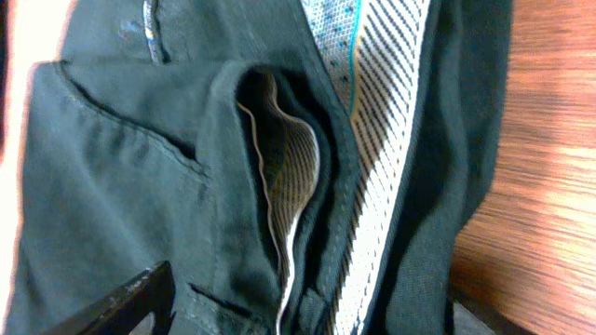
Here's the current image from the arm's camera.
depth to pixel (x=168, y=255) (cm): 16
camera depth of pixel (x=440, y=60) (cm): 9
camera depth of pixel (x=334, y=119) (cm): 11
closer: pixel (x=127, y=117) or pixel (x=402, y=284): pixel (x=402, y=284)
